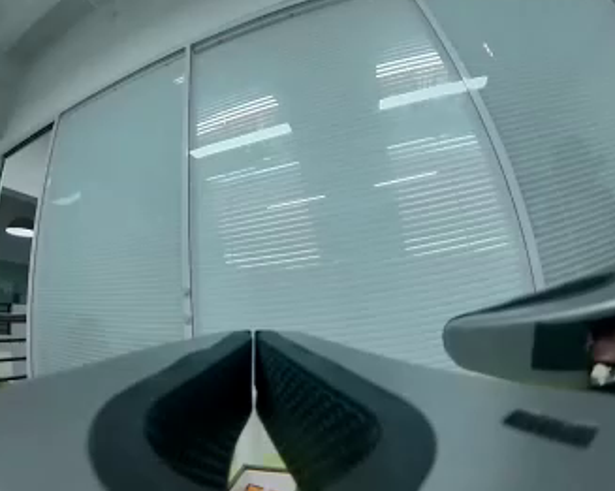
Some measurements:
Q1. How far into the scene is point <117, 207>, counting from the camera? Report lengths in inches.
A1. Maybe 39.5 in.

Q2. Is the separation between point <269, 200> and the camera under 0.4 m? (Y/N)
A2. N

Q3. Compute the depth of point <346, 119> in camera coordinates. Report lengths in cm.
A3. Roughly 90.1 cm from the viewpoint.

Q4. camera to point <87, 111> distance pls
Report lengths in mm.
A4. Estimated at 1128 mm.

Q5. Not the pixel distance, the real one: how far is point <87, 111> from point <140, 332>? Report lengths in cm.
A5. Approximately 121.4 cm.

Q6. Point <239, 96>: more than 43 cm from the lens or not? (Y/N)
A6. Y

